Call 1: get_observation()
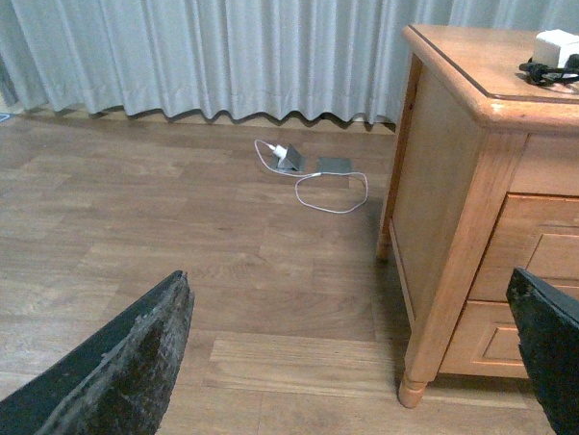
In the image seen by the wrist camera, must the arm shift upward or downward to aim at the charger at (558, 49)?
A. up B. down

A

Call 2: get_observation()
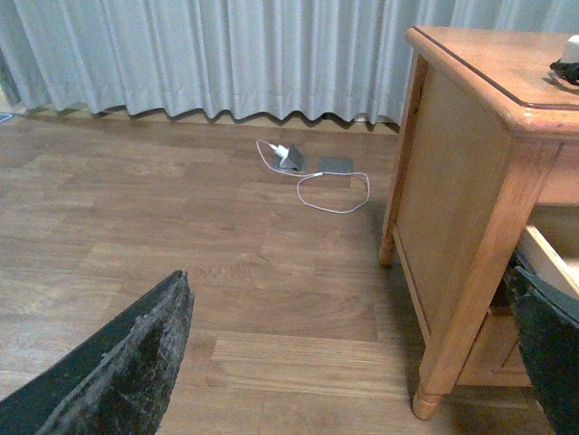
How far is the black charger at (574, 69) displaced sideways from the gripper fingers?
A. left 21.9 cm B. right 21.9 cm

B

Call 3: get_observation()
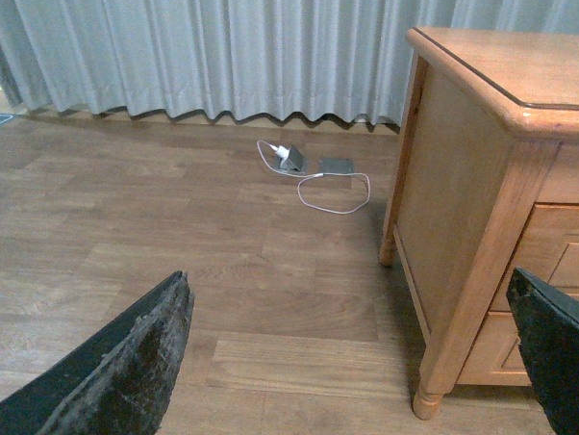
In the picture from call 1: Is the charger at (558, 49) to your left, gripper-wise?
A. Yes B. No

B

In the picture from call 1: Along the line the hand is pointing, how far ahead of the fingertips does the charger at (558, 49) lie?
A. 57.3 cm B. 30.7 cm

B

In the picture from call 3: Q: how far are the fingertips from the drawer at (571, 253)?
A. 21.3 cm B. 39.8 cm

B

